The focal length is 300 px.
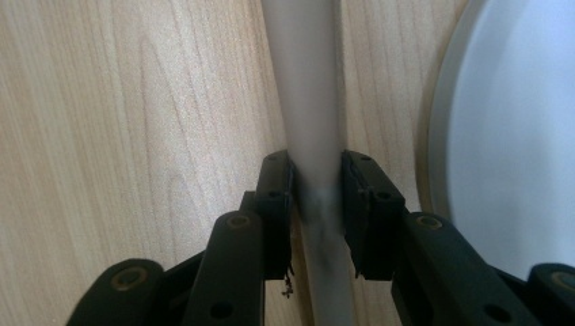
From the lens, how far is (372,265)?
0.253 feet

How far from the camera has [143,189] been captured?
11.3cm

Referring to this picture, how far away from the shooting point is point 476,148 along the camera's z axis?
3.89 inches

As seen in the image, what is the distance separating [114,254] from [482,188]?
140 mm

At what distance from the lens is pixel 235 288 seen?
0.052 m

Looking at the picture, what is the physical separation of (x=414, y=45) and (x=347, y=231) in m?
0.070

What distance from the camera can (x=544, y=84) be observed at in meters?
0.095

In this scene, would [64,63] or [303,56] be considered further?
[64,63]

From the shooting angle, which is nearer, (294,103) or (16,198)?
(294,103)

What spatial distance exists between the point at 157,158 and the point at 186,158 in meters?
0.011

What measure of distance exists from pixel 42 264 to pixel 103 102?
71 mm

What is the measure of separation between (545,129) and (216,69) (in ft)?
0.375

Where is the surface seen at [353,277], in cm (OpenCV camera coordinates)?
(2.4, 4.1, 10.6)

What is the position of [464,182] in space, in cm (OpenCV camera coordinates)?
(6.1, 0.7, 10.1)

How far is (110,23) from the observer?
0.104 meters

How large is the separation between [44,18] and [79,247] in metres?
0.086

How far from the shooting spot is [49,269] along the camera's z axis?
0.389ft

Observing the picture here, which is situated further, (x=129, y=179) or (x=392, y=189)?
(x=129, y=179)

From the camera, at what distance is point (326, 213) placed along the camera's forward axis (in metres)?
0.089

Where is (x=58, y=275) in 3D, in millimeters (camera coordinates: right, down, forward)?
(-93, 46, 119)

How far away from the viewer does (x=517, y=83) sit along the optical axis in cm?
9.5
